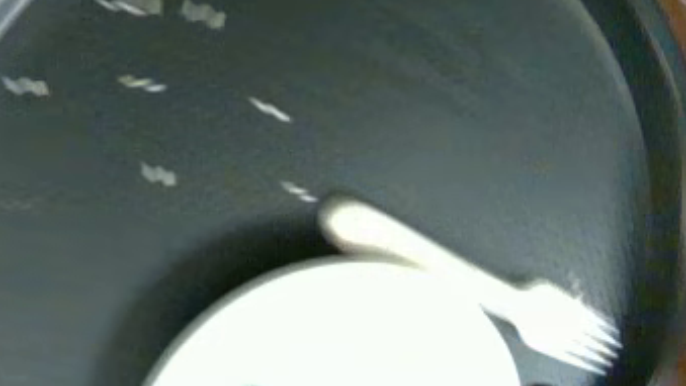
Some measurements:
the spot at (660, 152) distance from viewpoint: 34.7 cm
the spot at (454, 53) camera depth: 29.9 cm
distance camera to the spot at (166, 350): 27.5 cm
the spot at (286, 294) depth value: 28.8 cm
range to the spot at (302, 138): 27.9 cm
camera-to-spot at (312, 241) distance: 29.1 cm
range the spot at (302, 138) to the spot at (166, 350): 10.8 cm
